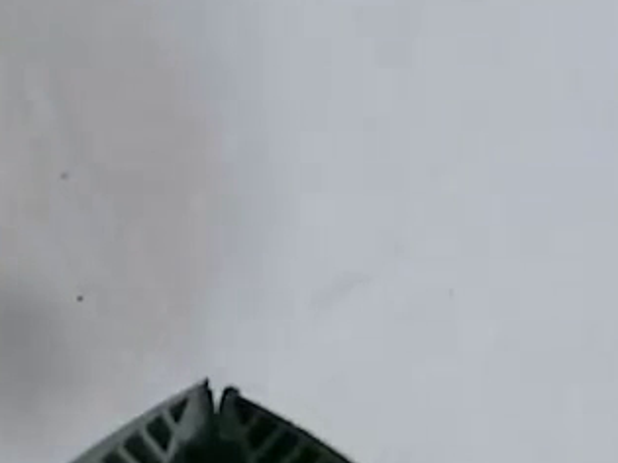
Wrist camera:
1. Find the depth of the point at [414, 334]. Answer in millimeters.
About 155 millimeters.
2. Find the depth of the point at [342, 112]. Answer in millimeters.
About 152 millimeters.
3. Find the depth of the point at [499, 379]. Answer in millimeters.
About 162 millimeters.
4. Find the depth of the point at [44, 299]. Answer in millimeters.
About 128 millimeters.
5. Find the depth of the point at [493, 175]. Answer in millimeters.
About 165 millimeters.
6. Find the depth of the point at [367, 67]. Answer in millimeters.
About 155 millimeters.
